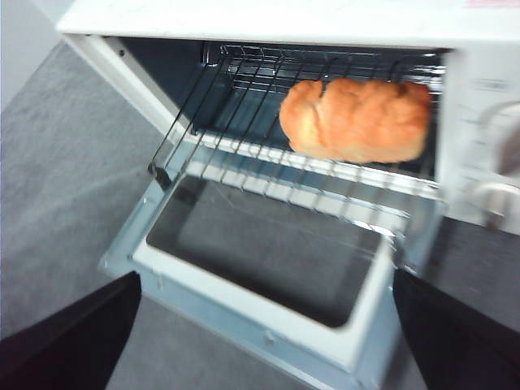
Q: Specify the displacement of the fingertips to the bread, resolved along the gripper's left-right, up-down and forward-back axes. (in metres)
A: right: 0.068, up: 0.031 and forward: 0.130
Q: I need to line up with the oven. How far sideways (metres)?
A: right: 0.008
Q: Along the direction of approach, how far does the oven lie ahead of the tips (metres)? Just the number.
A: 0.214
